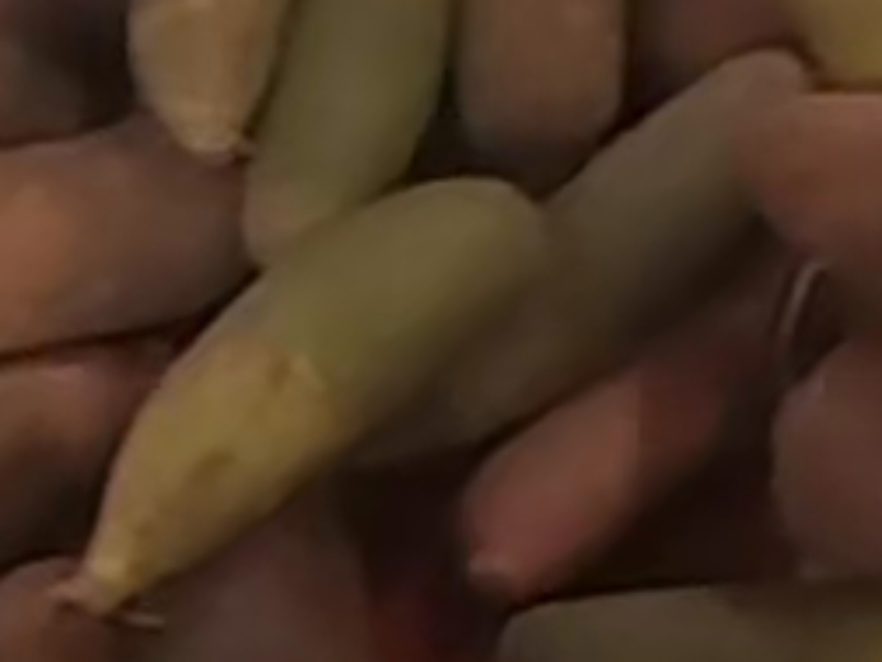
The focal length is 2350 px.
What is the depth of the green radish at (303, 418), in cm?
72.4
